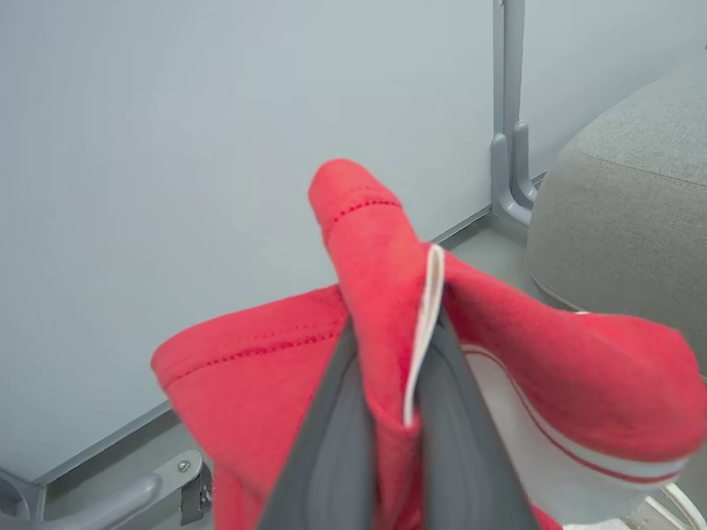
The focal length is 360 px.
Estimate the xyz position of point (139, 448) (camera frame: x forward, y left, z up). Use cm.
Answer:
(63.2, 35.8, -30.9)

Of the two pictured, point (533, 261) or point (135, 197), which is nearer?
point (135, 197)

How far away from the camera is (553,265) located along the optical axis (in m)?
0.494

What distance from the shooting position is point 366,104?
53.0 centimetres

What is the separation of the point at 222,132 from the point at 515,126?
0.583 meters

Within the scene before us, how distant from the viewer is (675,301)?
1.186 feet

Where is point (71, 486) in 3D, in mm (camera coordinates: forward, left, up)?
(602, 452, -357)

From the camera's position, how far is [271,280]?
1.941 ft

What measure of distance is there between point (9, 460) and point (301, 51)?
674mm

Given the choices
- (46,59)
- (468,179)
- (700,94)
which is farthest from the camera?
(468,179)

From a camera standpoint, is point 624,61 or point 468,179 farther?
point 624,61

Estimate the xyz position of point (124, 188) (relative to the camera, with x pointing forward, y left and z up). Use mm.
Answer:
(427, 262, 89)

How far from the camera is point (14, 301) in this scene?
0.424 m

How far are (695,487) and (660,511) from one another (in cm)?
17.6

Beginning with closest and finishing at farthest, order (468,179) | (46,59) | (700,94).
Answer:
(46,59), (700,94), (468,179)

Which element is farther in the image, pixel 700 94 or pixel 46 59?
pixel 700 94

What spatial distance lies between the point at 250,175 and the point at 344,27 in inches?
9.22

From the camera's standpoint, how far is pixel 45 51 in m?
0.336

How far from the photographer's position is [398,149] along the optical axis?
59.8 centimetres

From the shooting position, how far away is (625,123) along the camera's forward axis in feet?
1.338

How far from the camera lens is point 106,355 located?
1.674 ft

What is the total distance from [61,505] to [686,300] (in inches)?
35.91

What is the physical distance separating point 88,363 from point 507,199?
31.52 inches
